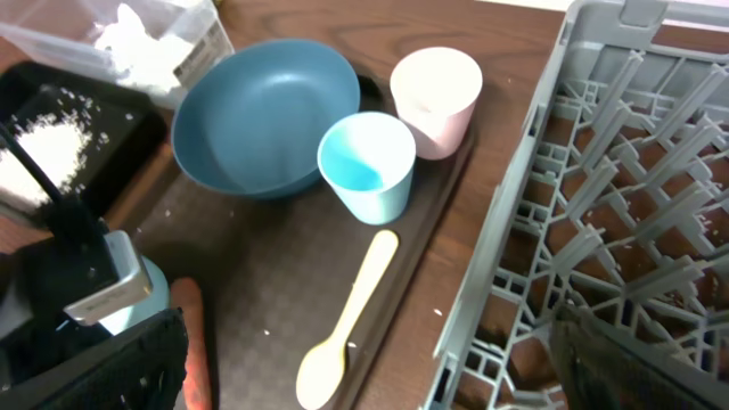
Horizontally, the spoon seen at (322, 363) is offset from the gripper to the left.
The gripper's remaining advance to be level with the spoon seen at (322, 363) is 144 millimetres.
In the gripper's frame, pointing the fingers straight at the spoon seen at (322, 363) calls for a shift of 31 millimetres to the left and 169 millimetres down.
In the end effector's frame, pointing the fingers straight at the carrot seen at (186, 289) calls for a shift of 157 millimetres to the left and 135 millimetres down.
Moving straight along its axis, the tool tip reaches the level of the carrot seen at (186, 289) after 193 millimetres.
